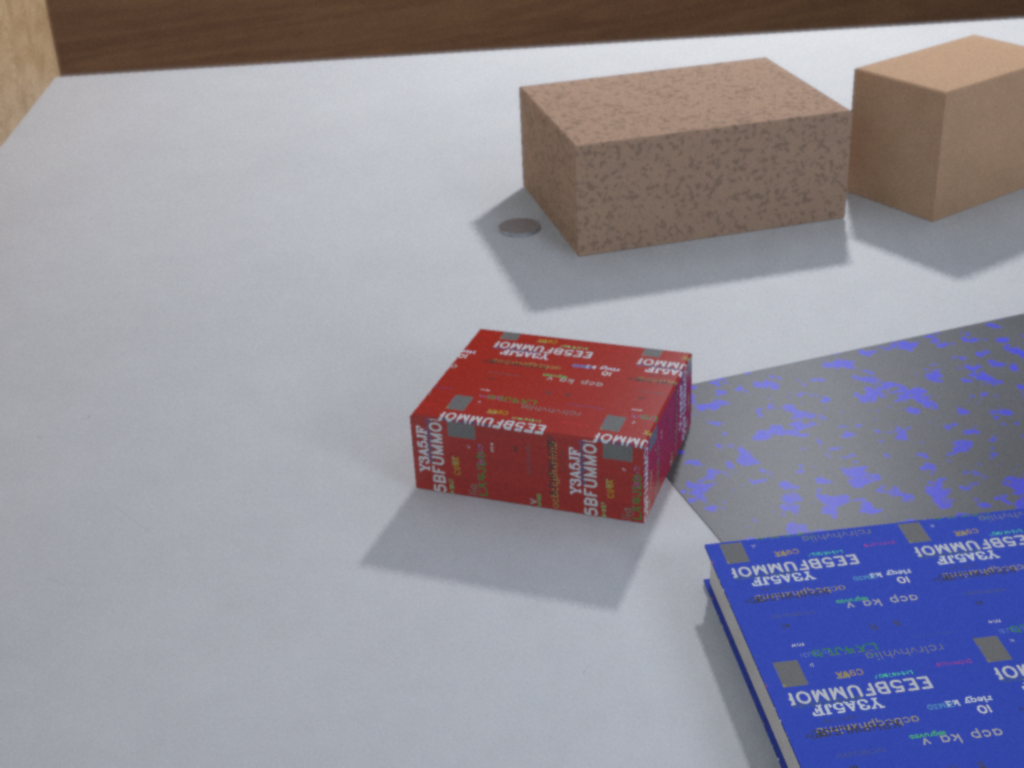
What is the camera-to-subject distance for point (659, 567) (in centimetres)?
45.0

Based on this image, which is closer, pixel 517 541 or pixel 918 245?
pixel 517 541

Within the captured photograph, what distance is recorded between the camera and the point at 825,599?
408 mm

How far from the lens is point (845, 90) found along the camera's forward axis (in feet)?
2.872

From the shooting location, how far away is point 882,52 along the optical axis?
944mm

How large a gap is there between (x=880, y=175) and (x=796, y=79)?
2.56 inches

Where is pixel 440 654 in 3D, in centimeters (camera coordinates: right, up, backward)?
(-2.1, -8.0, -41.7)

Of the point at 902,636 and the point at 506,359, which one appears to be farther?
the point at 506,359

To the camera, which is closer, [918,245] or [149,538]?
[149,538]

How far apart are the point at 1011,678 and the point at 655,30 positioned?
292.3 centimetres

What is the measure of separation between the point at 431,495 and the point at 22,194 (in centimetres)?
39.9

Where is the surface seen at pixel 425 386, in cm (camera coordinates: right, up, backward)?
(-3.4, -0.1, -56.3)

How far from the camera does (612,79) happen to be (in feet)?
2.395

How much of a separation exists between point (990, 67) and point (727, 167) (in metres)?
0.141

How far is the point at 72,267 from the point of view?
684 millimetres

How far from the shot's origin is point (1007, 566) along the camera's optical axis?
41.8 centimetres

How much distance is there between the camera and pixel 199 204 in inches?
29.59
